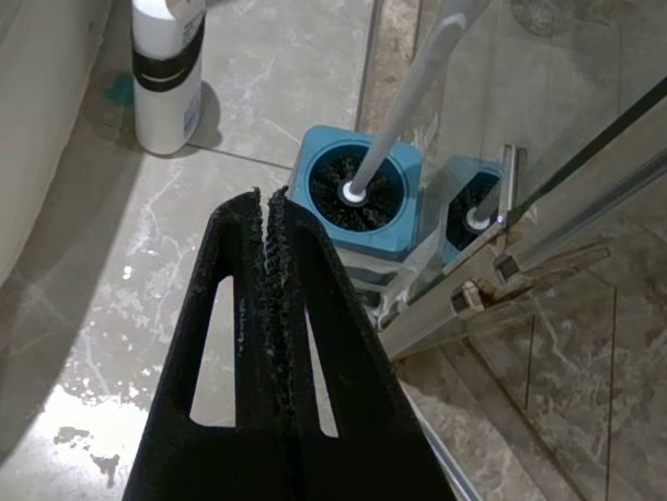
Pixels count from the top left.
[request] Please verify whether the lens is less than 1 metre from the brush holder at pixel x=356, y=191.
[reply] Yes.
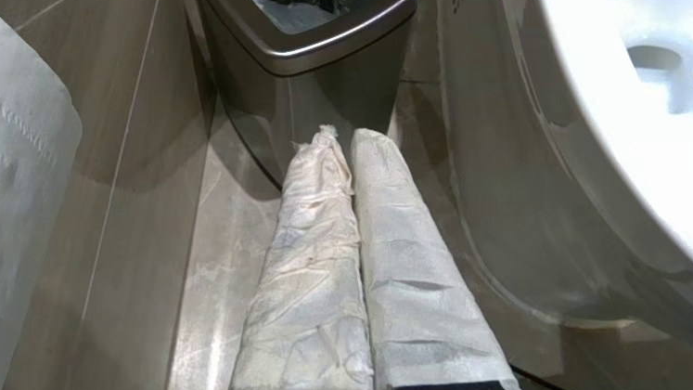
[request] Please verify whether the lens is less than 0.8 metres from the spot at pixel x=260, y=97.
[reply] Yes.
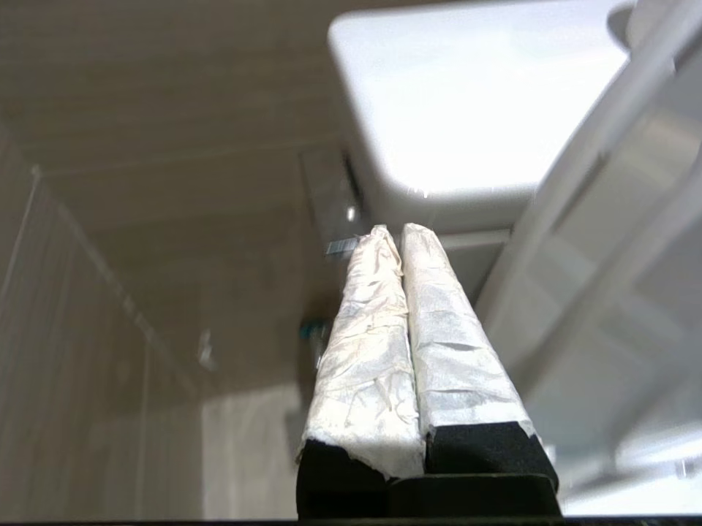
[request] Please verify whether the lens is less than 0.5 metres from the cistern at pixel x=474, y=109.
[reply] Yes.
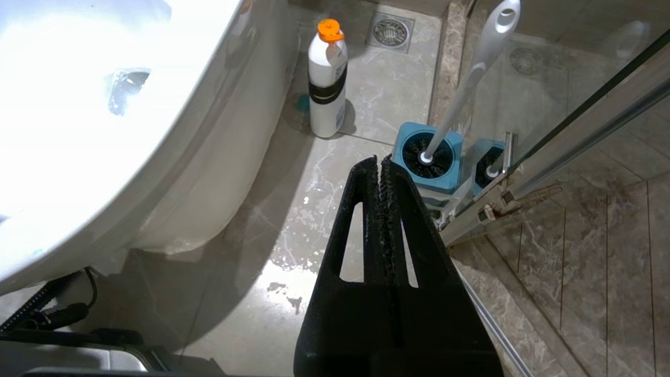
[request] Please verify whether the lens is less than 0.51 metres from the spot at pixel x=180, y=259.
[reply] No.
